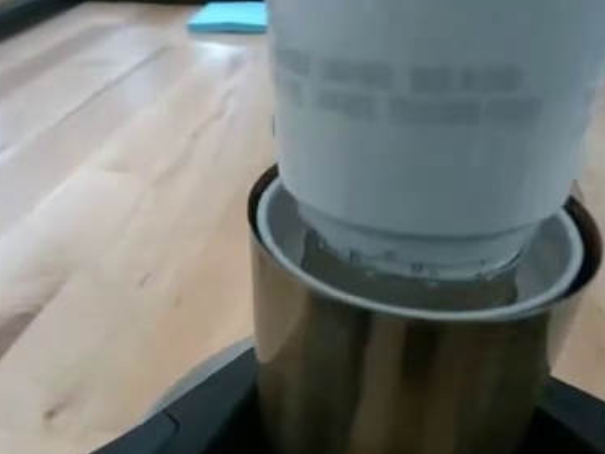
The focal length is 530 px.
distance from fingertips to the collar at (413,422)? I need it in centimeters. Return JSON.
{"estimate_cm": 4.9}
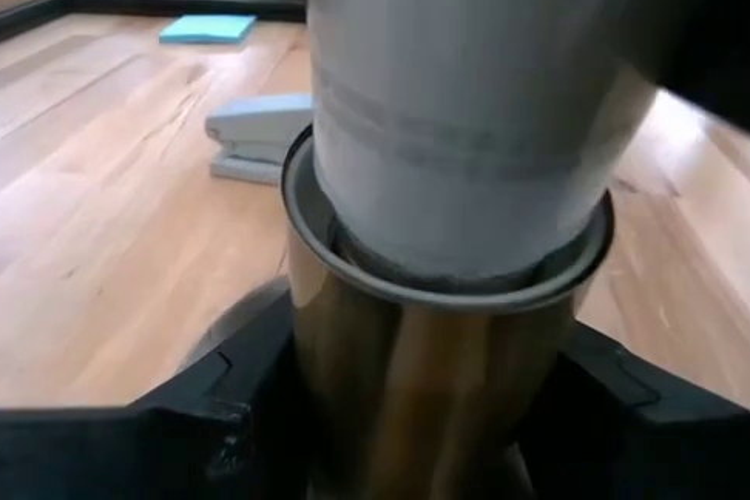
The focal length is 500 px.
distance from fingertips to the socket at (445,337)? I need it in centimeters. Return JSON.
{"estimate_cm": 5.1}
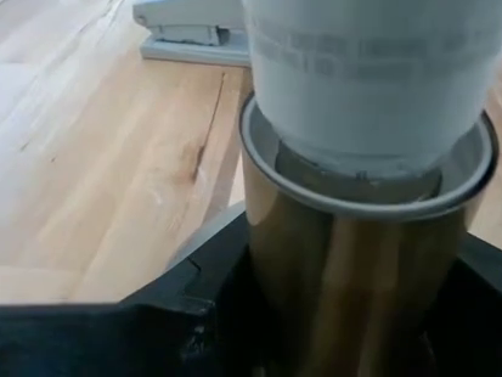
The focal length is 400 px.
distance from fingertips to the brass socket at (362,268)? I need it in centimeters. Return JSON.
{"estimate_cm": 5.0}
